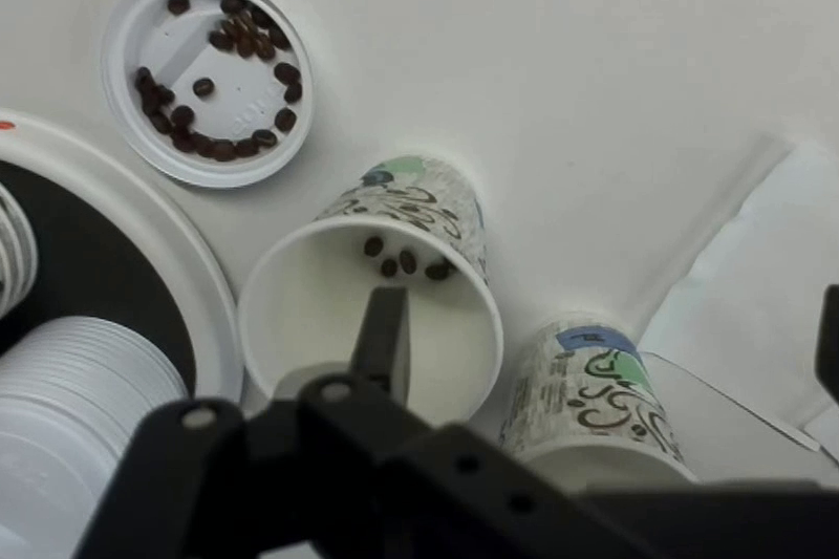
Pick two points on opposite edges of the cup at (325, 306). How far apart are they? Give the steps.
Real span ≈ 8.3 cm
Opposite edges: (237, 322), (487, 278)
Span in the image = √((487 - 237)² + (322 - 278)²) = 254 px
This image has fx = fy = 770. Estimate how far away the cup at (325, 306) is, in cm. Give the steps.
Distance = focal length · real span / span in the image = 770 · 8.3 / 254 = 25.2 cm
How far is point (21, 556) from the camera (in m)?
0.337
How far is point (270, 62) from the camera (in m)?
0.331
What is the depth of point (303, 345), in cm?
28.3
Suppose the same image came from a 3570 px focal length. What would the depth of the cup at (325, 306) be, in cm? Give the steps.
Distance = focal length · real span / span in the image = 3570 · 8.3 / 254 = 116.7 cm
